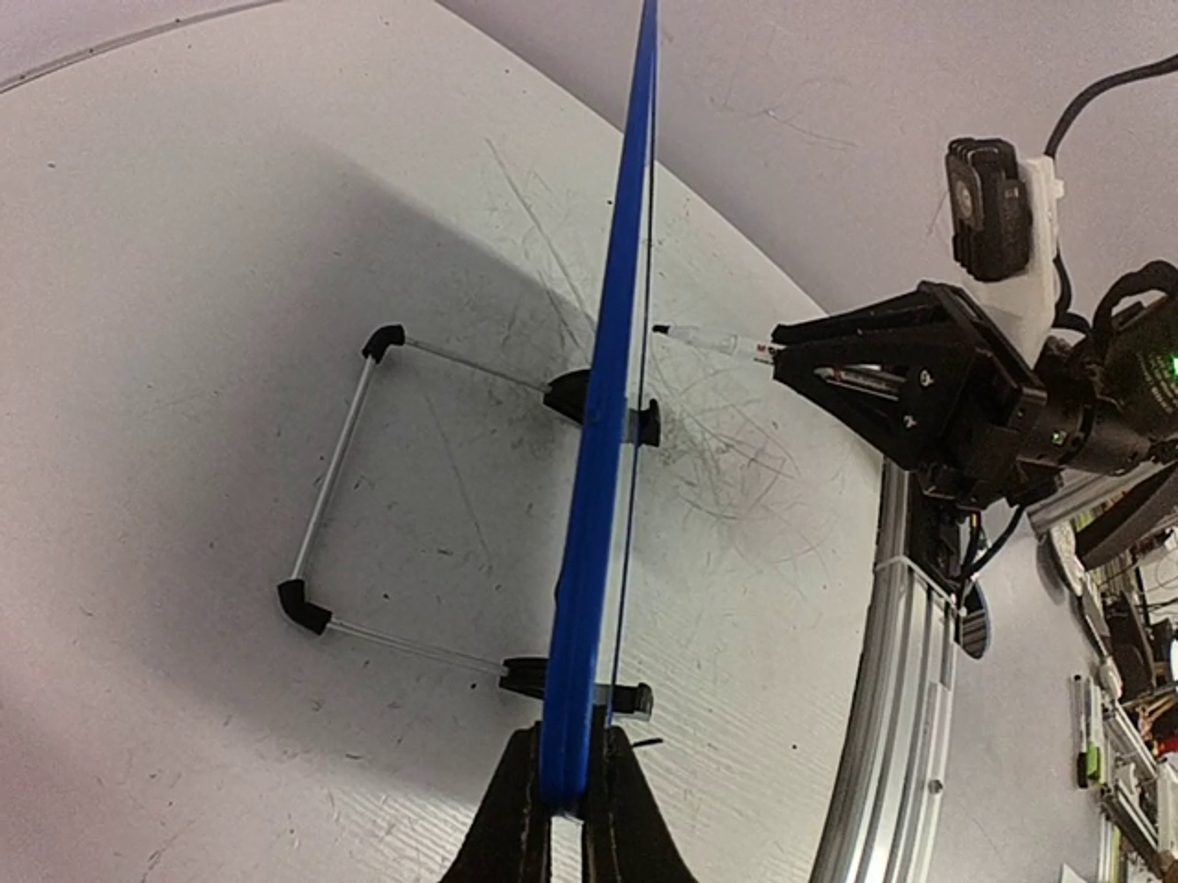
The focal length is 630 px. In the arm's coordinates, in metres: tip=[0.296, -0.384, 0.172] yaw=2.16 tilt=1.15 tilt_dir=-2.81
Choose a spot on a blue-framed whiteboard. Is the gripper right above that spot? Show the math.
Blue-framed whiteboard: at (595, 565)
Going straight down, the gripper lands at: (366, 782)
Error right in the picture ≈ -0.014 m, ignoring height (the point only appears right of the landing spot because of the viewpoint)
Error up in the picture ≈ 0.019 m
Picture right, in the arm's axes = (cos(yaw), sin(yaw)) = (cos(2.16), sin(2.16)) = (-0.556, 0.831)
Picture up, in the arm's axes = (-sin(yaw), cos(yaw)) = (-0.831, -0.556)
Move = error right · picture right + error up · picture up = -0.014 · (-0.556, 0.831) + 0.019 · (-0.831, -0.556) = (-0.008, -0.022) m
New position = tip + move = (0.296, -0.384) + (-0.008, -0.022) = (0.288, -0.406) m
Length of the move = √((-0.008)² + (-0.022)²) = 0.023 m
Lined up (within 0.02 m)? 0.023 ≥ 0.02, so no
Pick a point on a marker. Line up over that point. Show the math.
Marker: at (692, 335)
Going straight down, the gripper lands at: (366, 782)
Error right in the picture ≈ 0.188 m
Error up in the picture ≈ 0.318 m
Picture right, in the arm's axes = (cos(yaw), sin(yaw)) = (cos(2.16), sin(2.16)) = (-0.556, 0.831)
Picture up, in the arm's axes = (-sin(yaw), cos(yaw)) = (-0.831, -0.556)
Move = error right · picture right + error up · picture up = 0.188 · (-0.556, 0.831) + 0.318 · (-0.831, -0.556) = (-0.369, -0.021) m
New position = tip + move = (0.296, -0.384) + (-0.369, -0.021) = (-0.073, -0.405) m
Length of the move = √((-0.369)² + (-0.021)²) = 0.370 m
Lined up already (within 0.02 m)? 0.370 ≥ 0.02, so no
